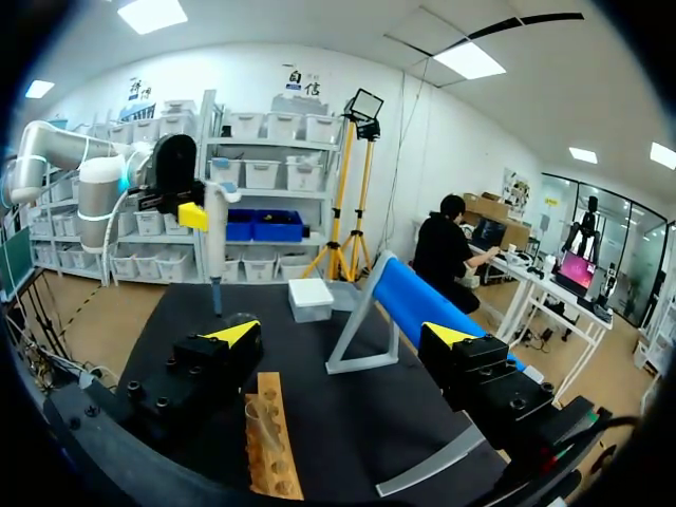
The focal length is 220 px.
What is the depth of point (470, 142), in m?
2.71
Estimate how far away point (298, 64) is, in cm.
175.0
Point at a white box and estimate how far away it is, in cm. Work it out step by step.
Pixel: (311, 300)
Endpoints: (289, 301), (333, 301)
Size in the image = 333 - 289 = 44 px
Physical size ≈ 11.4 cm
Distance = focal length × physical size / size in the image = 220 × 11.4 / 44 = 57.0 cm
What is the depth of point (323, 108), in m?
2.00
